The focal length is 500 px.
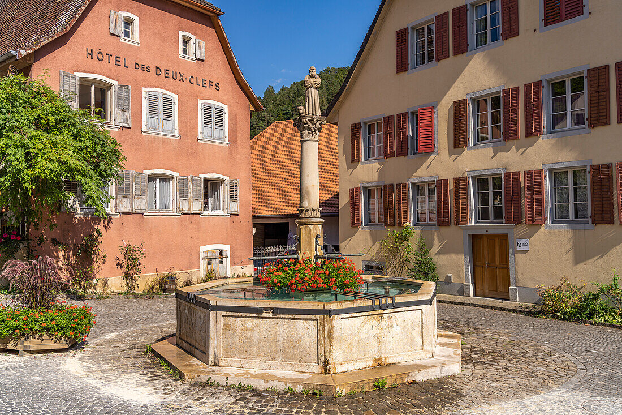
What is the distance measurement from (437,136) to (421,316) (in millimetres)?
10834

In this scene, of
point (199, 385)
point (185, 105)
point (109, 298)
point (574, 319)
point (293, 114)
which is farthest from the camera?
point (293, 114)

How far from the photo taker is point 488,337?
1027cm

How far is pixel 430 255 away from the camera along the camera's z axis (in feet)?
56.6

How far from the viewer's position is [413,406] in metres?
6.00

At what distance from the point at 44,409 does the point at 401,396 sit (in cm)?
434

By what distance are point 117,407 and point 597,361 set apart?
7.48 meters

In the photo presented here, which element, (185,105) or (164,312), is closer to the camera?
(164,312)

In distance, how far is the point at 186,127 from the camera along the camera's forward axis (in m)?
20.0

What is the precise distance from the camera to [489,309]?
14359 millimetres

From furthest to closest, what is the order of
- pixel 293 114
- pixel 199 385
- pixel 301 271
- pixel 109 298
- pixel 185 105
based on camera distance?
1. pixel 293 114
2. pixel 185 105
3. pixel 109 298
4. pixel 301 271
5. pixel 199 385

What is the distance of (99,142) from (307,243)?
896 centimetres

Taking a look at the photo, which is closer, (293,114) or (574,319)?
(574,319)

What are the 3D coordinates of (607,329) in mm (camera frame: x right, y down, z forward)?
(6756, 2775, 11438)

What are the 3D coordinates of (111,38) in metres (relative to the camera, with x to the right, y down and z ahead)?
(-7.04, -5.95, 17.70)

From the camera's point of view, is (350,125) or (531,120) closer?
(531,120)

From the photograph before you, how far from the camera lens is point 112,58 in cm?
1770

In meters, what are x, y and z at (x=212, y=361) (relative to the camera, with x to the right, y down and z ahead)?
(-1.43, 2.23, 7.27)

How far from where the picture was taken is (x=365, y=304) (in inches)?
274

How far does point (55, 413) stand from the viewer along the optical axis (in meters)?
5.85

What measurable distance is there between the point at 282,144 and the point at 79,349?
22.2 m

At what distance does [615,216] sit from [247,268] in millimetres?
14357

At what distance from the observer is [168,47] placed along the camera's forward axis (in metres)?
19.7
